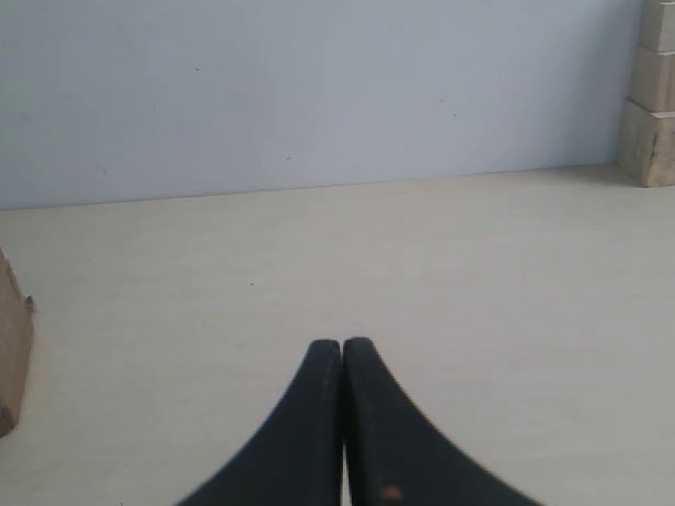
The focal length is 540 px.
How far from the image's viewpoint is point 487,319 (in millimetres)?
440

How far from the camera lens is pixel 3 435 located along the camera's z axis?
0.384 meters

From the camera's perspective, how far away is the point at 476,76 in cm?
61.1

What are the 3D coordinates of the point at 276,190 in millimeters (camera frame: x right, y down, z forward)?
(-79, -82, 694)

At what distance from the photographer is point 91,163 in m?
0.680

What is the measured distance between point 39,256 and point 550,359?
53.1cm

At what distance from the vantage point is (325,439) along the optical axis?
0.262 ft

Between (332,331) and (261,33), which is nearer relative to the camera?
(332,331)

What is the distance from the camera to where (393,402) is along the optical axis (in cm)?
8.9

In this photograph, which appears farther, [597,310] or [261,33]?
[261,33]

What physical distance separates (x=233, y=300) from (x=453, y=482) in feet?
1.451

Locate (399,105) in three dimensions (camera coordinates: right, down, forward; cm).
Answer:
(7.3, -17.4, 63.0)

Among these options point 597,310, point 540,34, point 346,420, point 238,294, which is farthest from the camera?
point 540,34

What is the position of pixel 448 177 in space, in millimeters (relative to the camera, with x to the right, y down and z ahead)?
(140, -95, 678)

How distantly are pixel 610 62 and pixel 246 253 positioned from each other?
457 mm

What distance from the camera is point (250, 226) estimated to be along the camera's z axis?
618 millimetres

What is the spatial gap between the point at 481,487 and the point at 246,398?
0.344 m

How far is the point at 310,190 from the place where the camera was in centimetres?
68.7

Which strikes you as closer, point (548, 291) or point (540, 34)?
point (548, 291)

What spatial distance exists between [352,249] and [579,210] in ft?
0.808

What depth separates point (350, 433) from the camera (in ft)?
0.329

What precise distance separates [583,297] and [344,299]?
0.199 m

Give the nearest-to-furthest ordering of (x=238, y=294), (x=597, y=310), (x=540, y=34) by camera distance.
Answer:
(x=597, y=310), (x=238, y=294), (x=540, y=34)
